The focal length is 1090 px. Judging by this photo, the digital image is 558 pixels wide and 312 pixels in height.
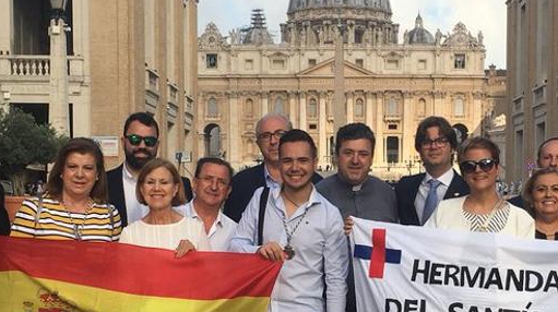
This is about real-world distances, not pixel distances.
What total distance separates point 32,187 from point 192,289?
34.6 meters

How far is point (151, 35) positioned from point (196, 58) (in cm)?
1762

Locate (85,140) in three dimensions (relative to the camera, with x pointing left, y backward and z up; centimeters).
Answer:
(104, -602, 8)

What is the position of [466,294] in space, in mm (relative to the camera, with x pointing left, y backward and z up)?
(-979, -5608, -719)

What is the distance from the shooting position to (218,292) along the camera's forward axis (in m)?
5.79

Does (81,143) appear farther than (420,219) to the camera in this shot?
No

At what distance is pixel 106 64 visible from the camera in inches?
1780

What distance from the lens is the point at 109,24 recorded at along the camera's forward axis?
45.4m

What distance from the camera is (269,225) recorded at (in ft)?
19.8

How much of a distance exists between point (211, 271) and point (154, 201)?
1.60ft

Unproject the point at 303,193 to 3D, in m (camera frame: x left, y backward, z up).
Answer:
(-0.13, -6.01, -0.21)

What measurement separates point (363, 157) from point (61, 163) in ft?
5.70

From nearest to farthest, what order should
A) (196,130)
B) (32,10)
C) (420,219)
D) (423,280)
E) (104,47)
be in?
(423,280), (420,219), (104,47), (32,10), (196,130)

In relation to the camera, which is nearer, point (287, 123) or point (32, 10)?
point (287, 123)

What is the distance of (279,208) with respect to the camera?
604 cm

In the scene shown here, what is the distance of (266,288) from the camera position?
5.83m

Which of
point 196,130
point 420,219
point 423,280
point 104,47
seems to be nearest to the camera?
point 423,280

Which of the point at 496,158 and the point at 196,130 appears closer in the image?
the point at 496,158

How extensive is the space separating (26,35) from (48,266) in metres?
49.9

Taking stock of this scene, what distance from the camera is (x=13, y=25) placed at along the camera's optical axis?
165 feet

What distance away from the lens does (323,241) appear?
5.94 m

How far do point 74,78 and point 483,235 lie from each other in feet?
133

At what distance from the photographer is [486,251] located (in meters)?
5.59
